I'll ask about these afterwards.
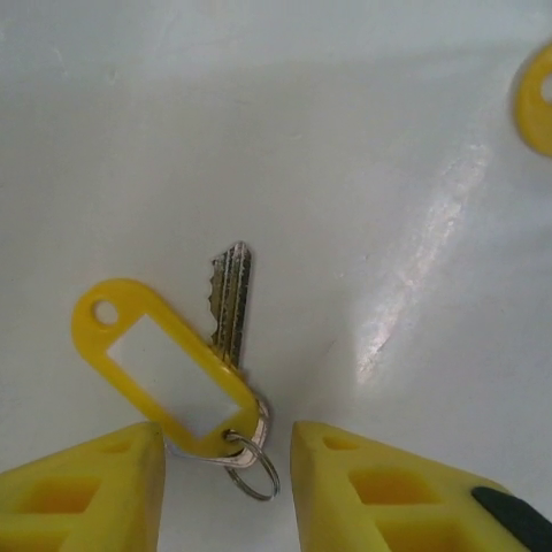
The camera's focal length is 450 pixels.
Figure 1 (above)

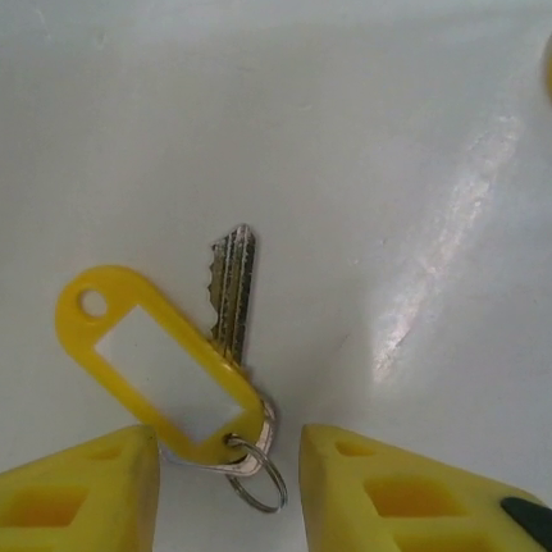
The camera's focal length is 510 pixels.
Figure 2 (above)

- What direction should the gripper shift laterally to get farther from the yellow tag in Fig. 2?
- right
